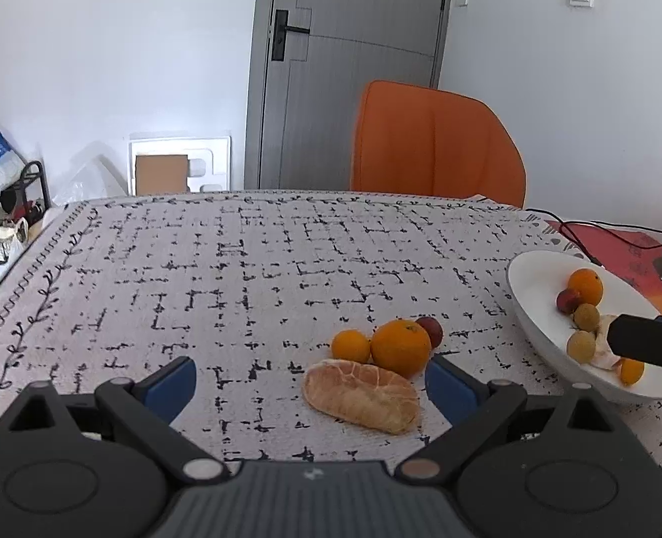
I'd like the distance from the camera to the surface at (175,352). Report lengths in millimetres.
216mm
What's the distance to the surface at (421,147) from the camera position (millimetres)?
767mm
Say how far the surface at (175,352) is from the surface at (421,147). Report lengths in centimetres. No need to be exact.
70cm
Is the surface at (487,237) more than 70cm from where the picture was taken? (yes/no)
No
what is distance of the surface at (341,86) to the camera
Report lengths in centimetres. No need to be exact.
153cm
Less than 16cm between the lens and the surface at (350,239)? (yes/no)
No
